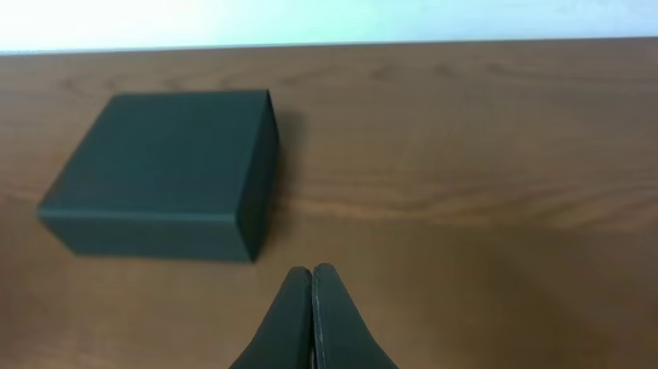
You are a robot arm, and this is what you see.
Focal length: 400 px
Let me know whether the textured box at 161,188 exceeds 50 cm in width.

No.

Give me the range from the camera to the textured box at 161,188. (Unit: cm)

37.4 cm.

